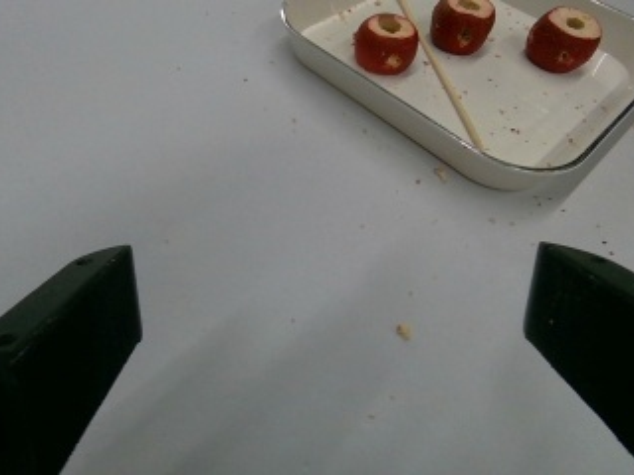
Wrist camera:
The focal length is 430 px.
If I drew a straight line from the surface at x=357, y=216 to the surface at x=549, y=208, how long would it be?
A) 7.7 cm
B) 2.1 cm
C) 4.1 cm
A

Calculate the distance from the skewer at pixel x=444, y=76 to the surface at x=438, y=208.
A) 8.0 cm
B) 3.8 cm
A

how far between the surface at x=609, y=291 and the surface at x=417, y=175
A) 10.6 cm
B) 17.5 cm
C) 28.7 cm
A

